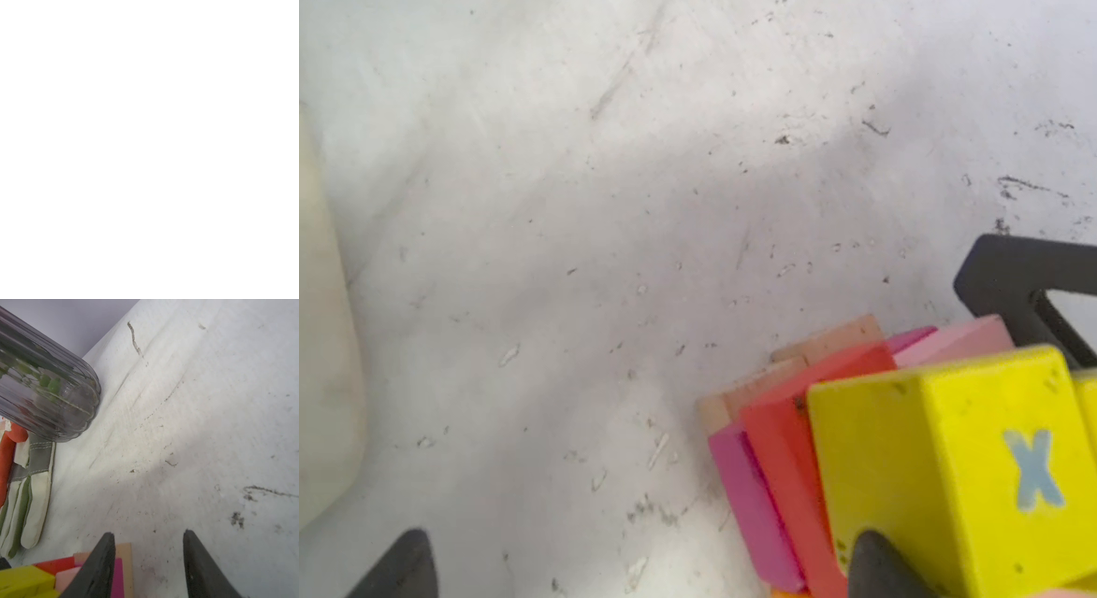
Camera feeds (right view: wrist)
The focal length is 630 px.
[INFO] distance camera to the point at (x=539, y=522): 138 mm.
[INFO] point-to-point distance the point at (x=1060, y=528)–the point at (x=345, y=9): 169 mm.
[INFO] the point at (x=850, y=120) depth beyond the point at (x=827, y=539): 83 mm.
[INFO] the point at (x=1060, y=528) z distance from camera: 97 mm.
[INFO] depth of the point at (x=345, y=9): 139 mm.
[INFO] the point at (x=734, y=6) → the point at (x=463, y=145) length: 96 mm.
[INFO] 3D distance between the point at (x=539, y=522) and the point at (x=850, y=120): 142 mm.
